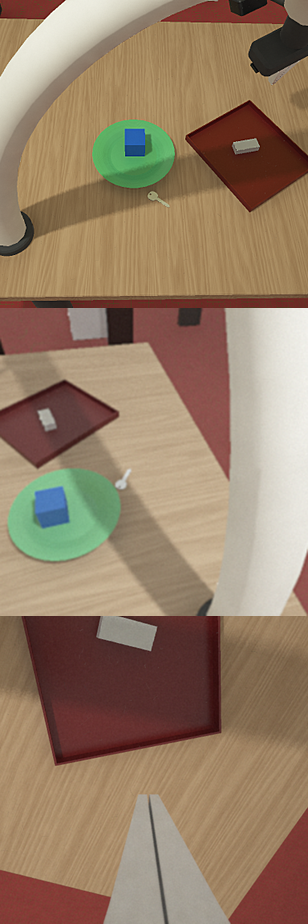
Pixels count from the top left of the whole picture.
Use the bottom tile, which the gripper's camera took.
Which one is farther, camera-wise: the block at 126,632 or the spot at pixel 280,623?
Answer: the spot at pixel 280,623
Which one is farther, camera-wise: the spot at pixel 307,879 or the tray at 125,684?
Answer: the spot at pixel 307,879
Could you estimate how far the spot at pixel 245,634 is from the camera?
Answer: 41.3 cm
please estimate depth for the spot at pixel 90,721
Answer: 39.8 cm
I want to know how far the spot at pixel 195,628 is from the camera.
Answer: 39.1 cm
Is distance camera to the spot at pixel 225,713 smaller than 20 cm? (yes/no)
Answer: no
